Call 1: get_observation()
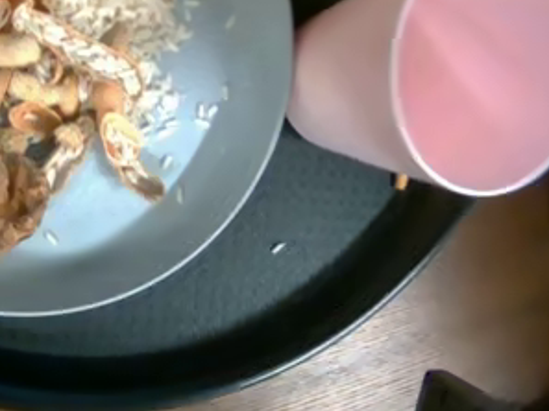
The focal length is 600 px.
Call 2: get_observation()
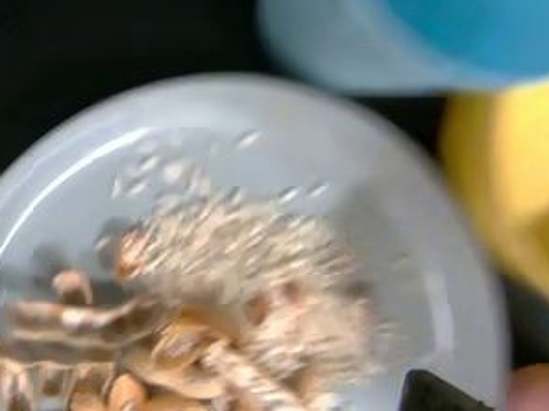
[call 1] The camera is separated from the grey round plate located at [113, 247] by 224 millimeters.
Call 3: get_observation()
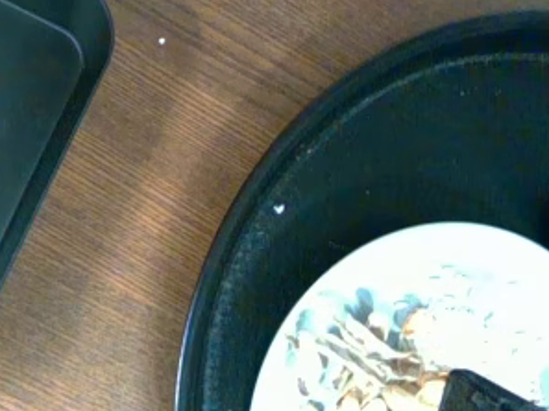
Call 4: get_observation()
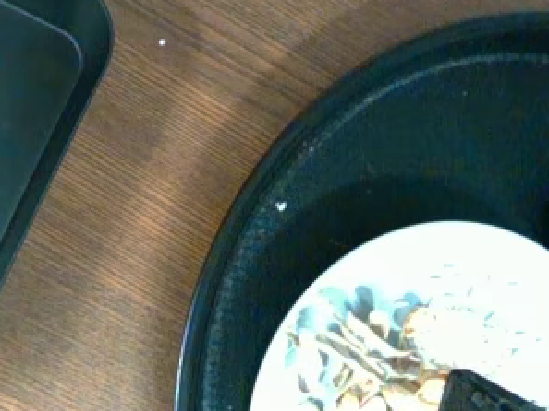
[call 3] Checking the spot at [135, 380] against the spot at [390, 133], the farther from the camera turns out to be the spot at [390, 133].
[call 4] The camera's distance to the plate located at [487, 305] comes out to 306 millimeters.
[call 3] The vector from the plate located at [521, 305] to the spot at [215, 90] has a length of 176 millimeters.
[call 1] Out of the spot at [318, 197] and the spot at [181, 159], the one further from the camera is the spot at [318, 197].
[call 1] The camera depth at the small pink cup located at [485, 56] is 234 millimeters.
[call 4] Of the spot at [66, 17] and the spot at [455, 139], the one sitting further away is the spot at [455, 139].
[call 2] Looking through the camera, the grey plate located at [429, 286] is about 225 millimeters away.
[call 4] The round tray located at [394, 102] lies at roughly 298 millimeters from the camera.
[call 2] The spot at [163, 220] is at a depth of 194 millimeters.
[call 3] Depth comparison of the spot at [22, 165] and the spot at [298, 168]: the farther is the spot at [298, 168].
